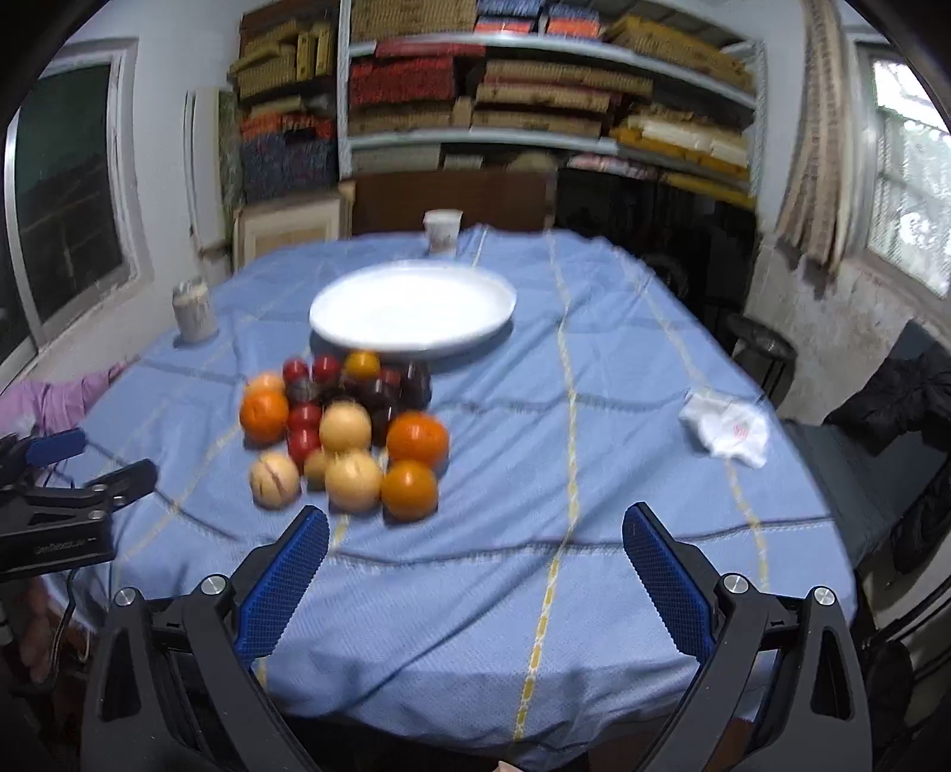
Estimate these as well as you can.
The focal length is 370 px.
With the paper cup near (440, 223) as reference, camera depth of the can near (193, 309): closer.
The answer for where the orange fruit near (408, 492) is vertically in the image relative to the paper cup near (440, 223) is down.
Horizontal move in the image needed to bring the can near (193, 309) to the paper cup near (440, 223): right.
Carrying the can near (193, 309) to the orange fruit near (408, 492) means a horizontal move to the right in the frame.
In this photo, the way the white plate near (411, 306) must go, left or right, to reach the can near (193, 309) is left.
